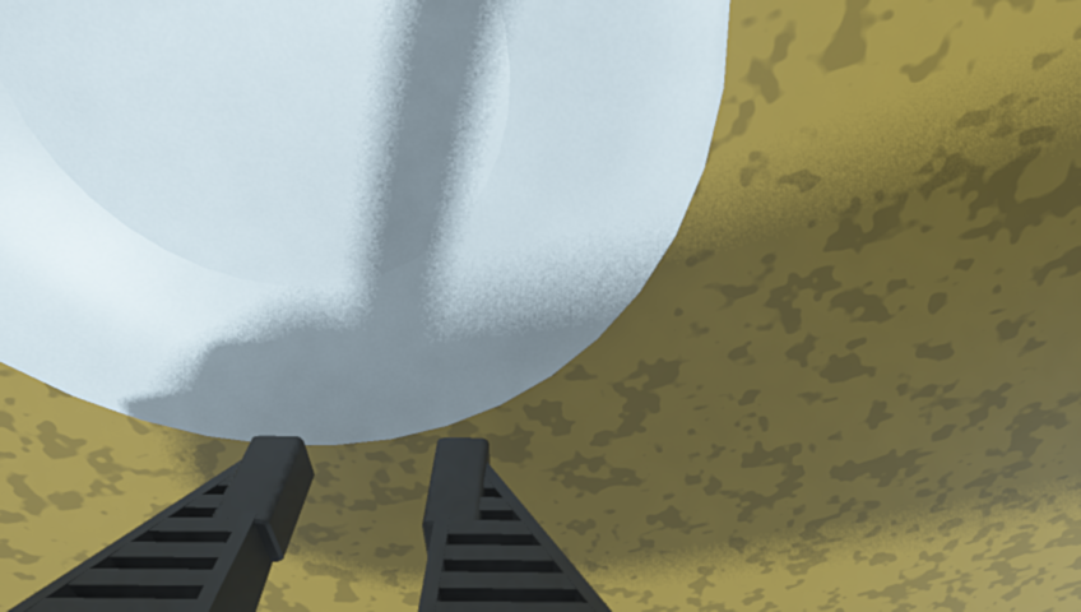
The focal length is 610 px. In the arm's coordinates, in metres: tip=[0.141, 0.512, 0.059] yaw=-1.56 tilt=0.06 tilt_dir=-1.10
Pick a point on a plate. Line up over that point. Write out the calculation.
Plate: at (337, 199)
Where the gripper would land: (391, 381)
Error right in the image: about -0.008 m
Error up in the image: about 0.040 m
Image right, in the arm's axes = (cos(yaw), sin(yaw)) = (cos(-1.56), sin(-1.56)) = (0.011, -1.000)
Image up, in the arm's axes = (-sin(yaw), cos(yaw)) = (1.000, 0.011)
Move = error right * image right + error up * image up = -0.008 * (0.011, -1.000) + 0.040 * (1.000, 0.011) = (0.040, 0.008) m
Target = tip + move = (0.141, 0.512) + (0.040, 0.008) = (0.181, 0.520) m
Distance to move = sqrt(0.040^2 + 0.008^2) = 0.041 m
Lined up before the move (within 0.02 m)? 0.041 >= 0.02, so no
